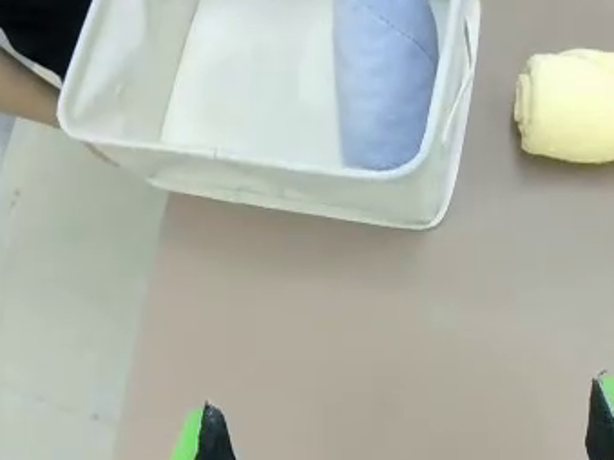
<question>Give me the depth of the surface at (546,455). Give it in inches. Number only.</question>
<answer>18.2</answer>
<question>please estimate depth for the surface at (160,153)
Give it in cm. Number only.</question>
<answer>44.9</answer>
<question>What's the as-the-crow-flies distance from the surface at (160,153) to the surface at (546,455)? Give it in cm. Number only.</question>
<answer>36.6</answer>
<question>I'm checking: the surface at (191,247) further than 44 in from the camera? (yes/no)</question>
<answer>no</answer>
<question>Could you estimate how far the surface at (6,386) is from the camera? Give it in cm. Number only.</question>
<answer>163.0</answer>
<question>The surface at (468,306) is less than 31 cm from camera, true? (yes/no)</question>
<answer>no</answer>
